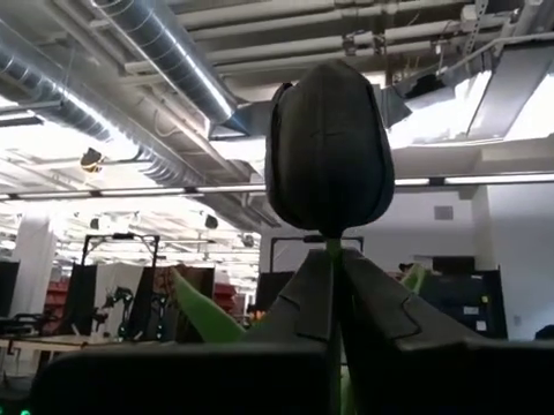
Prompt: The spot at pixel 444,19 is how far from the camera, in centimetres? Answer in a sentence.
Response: The camera is separated from the spot at pixel 444,19 by 265.6 centimetres.

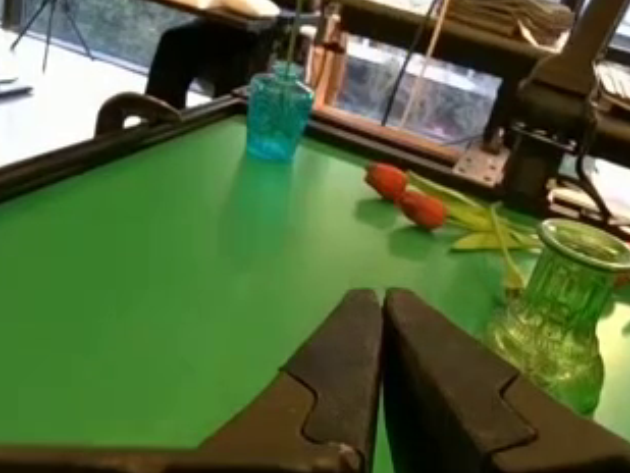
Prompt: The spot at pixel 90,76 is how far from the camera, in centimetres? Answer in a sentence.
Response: The camera is separated from the spot at pixel 90,76 by 397.9 centimetres.

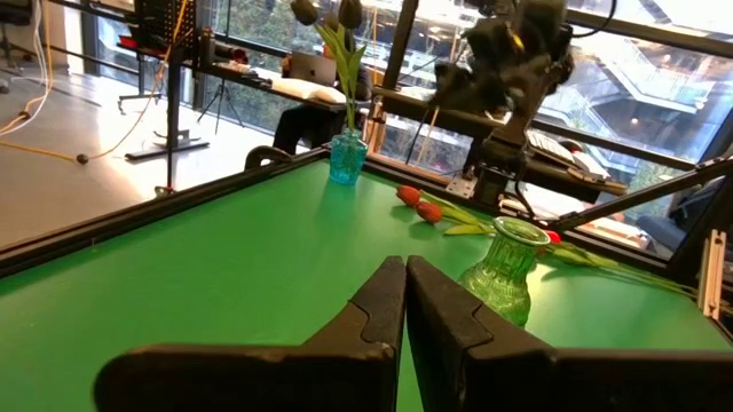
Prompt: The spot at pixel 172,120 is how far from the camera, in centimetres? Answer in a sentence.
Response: The camera is separated from the spot at pixel 172,120 by 287.6 centimetres.

